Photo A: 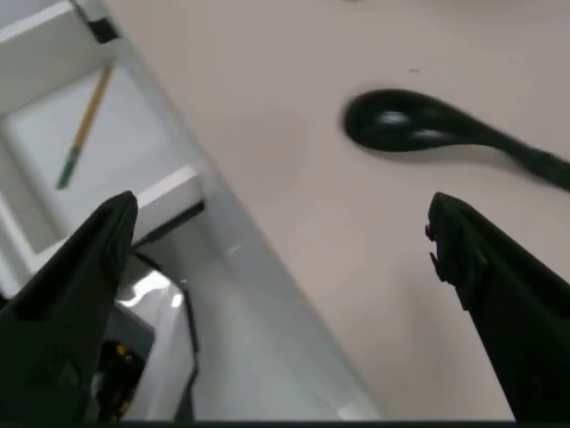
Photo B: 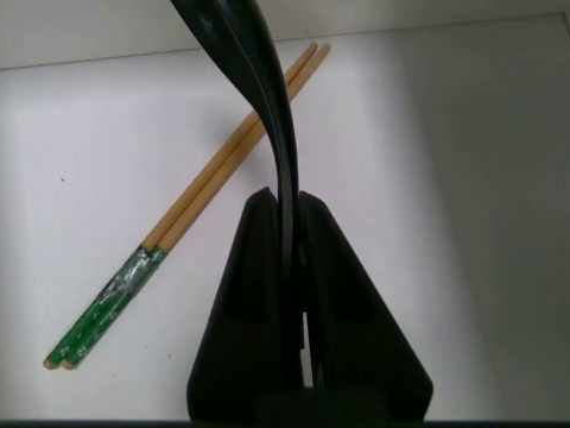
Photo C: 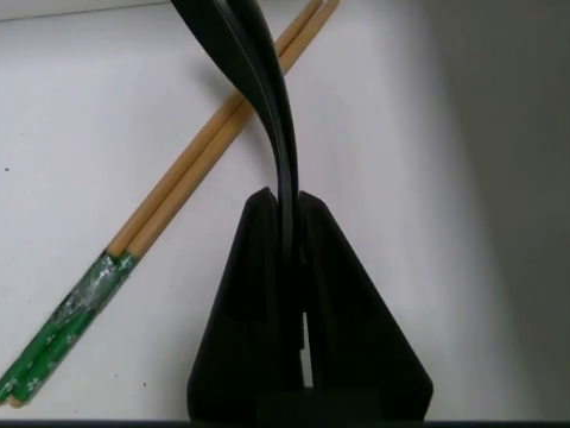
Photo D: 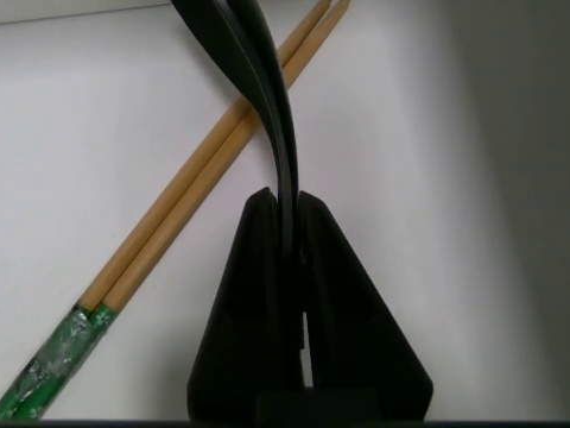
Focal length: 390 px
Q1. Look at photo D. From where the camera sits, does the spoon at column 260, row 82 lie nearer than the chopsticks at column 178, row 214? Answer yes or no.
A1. Yes.

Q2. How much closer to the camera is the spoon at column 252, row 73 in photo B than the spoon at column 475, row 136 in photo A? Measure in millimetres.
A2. 132 mm.

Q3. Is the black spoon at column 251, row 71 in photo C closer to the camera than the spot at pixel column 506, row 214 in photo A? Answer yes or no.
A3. Yes.

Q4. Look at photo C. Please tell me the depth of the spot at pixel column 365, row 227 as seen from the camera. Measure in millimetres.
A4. 196 mm.

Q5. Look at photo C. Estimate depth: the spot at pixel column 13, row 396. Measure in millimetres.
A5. 152 mm.

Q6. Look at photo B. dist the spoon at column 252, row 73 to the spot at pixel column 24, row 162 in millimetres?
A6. 167 mm.

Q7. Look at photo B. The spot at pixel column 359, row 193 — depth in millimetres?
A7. 242 mm.

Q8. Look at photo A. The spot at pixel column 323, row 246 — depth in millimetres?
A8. 234 mm.

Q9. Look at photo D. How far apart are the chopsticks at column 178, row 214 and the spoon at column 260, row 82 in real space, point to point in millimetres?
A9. 68 mm.

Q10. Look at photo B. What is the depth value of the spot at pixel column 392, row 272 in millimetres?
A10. 238 mm.

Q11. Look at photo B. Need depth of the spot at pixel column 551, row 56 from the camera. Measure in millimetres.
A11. 283 mm.

